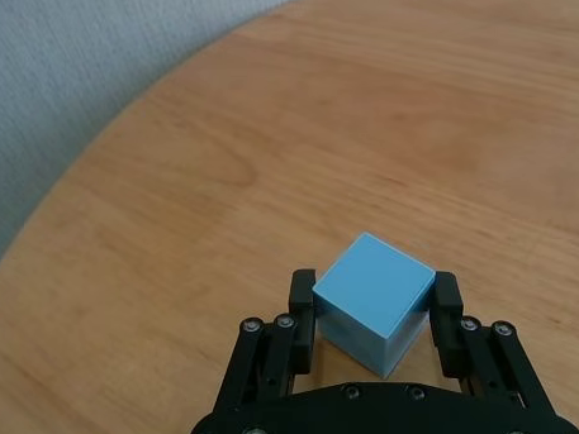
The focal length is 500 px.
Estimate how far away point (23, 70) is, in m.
0.308
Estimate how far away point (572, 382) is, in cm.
16.6
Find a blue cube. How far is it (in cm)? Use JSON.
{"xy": [371, 294], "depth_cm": 16.3}
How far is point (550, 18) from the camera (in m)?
0.325
